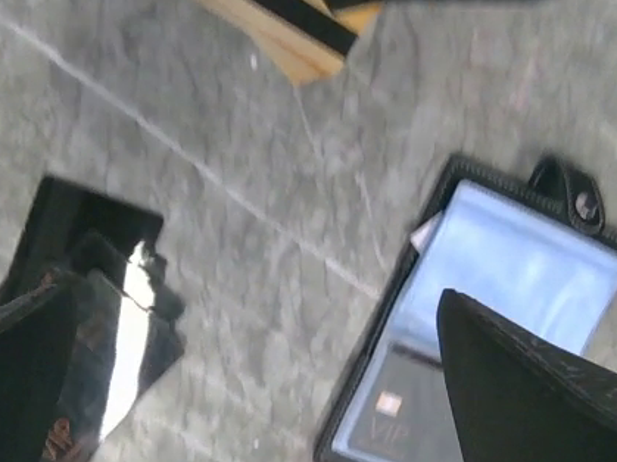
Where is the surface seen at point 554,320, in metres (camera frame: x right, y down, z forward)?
(0.116, 0.042, 0.306)

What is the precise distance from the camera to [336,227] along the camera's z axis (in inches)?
11.33

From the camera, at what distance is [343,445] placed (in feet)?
0.968

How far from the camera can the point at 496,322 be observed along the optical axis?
0.118 metres

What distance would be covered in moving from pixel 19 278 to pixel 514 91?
0.766ft

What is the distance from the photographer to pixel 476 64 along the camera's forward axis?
287 mm

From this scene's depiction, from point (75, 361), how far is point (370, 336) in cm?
13.2

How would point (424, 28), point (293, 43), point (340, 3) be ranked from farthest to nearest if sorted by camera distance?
point (424, 28) > point (293, 43) > point (340, 3)

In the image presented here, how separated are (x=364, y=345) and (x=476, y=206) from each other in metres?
0.082

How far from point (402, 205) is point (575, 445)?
213 millimetres

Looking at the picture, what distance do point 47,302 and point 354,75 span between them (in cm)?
18.5

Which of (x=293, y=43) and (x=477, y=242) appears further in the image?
(x=477, y=242)

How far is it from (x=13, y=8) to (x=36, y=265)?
0.346 ft

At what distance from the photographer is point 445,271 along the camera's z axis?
0.957ft

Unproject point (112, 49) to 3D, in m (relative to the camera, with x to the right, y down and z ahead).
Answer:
(-0.081, -0.075, 0.257)

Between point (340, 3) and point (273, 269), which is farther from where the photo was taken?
point (273, 269)

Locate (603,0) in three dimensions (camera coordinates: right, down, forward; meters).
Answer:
(0.134, -0.105, 0.293)

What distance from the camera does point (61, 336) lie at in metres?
0.139

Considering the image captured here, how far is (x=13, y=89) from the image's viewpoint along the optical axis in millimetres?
253

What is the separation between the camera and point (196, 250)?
27.8cm

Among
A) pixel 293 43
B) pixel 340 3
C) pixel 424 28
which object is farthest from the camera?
pixel 424 28

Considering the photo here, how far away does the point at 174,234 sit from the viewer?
0.902ft
